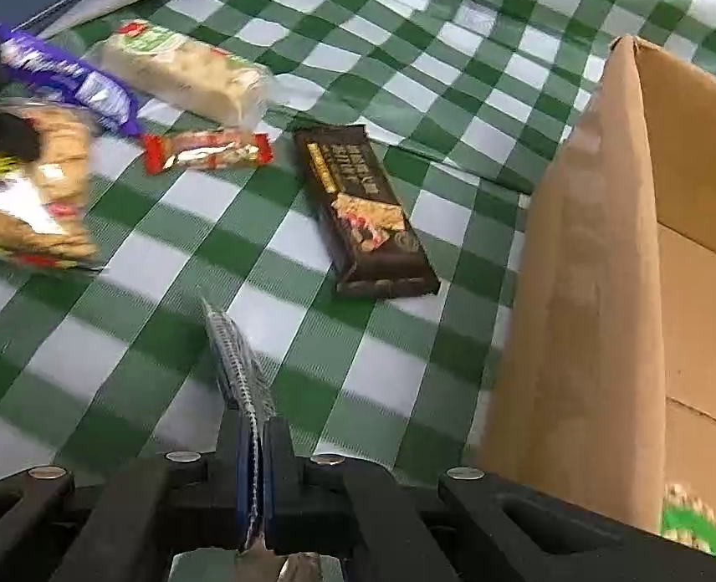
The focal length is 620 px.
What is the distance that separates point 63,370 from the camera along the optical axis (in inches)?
9.48

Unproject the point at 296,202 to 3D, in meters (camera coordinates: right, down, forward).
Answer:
(-0.033, -0.048, 0.339)

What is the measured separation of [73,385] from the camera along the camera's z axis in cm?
23.8

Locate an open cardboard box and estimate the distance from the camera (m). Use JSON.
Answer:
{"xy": [595, 241], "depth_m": 0.222}

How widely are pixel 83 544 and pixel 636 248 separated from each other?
0.557ft

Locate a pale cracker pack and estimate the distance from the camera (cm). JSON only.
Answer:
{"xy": [188, 74], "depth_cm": 34.5}

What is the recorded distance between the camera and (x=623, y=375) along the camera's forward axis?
156 millimetres

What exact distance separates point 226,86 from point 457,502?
311mm

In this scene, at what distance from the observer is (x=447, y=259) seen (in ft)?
1.128

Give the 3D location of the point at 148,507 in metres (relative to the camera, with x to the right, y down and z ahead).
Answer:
(-0.027, 0.030, 0.078)

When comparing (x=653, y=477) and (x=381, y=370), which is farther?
(x=381, y=370)

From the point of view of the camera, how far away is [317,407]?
0.266 metres

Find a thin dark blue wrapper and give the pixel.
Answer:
[235, 365]

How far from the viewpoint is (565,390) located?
194 mm

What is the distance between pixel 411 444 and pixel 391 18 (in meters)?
0.356

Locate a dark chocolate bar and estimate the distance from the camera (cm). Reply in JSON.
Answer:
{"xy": [367, 225], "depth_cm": 31.9}

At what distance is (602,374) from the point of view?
0.554 feet

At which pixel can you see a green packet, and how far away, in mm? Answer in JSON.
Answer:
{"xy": [692, 523], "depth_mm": 202}

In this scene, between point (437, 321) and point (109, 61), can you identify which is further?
point (109, 61)

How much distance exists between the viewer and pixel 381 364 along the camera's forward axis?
0.289m

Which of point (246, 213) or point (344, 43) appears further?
point (344, 43)

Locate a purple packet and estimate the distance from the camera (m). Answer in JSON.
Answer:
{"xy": [72, 78], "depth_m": 0.307}

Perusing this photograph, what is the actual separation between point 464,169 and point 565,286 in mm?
168
